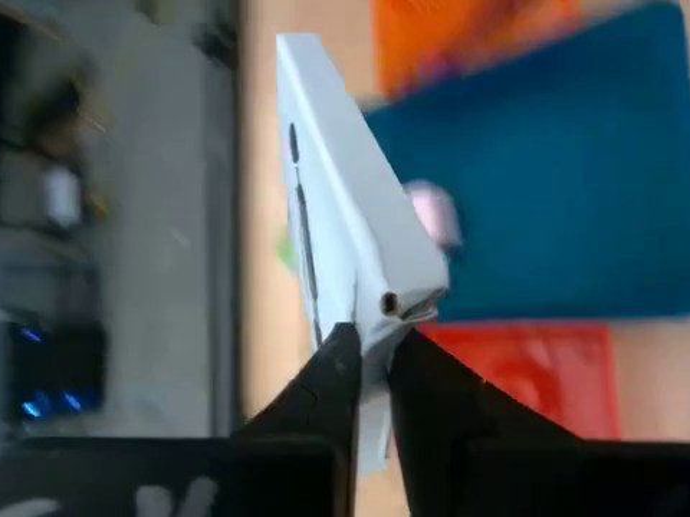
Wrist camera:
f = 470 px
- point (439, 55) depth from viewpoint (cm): 42.4
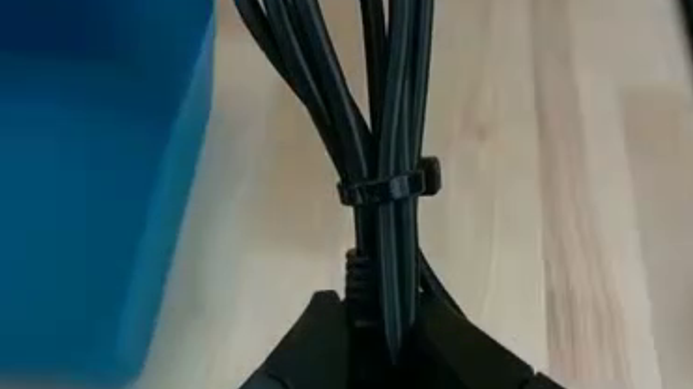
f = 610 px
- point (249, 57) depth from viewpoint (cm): 34.2
